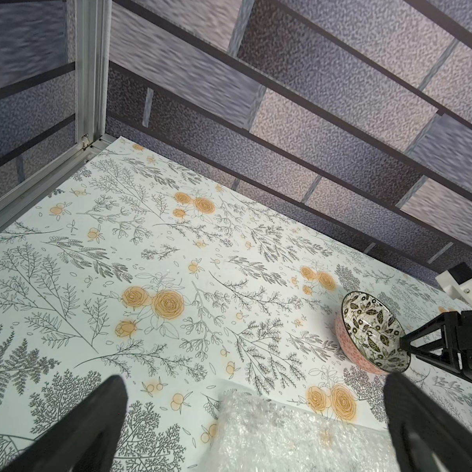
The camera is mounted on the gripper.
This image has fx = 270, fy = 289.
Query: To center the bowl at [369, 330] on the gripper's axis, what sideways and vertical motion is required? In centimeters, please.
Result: The alignment correction needed for the bowl at [369, 330] in gripper coordinates is 18.2 cm to the right and 21.9 cm down.
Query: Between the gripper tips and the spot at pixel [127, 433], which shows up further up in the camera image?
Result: In the camera image, the gripper tips appear further up.
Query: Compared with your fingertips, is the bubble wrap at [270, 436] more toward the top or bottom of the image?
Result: The bubble wrap at [270, 436] is nearer the bottom of the image than the fingertips.
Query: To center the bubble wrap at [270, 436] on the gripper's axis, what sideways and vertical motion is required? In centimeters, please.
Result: It's 2.0 cm to the right and 22.1 cm down.
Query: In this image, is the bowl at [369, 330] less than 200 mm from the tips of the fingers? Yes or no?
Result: no
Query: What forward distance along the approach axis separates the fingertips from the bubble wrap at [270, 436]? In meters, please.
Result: Roughly 0.100 m.
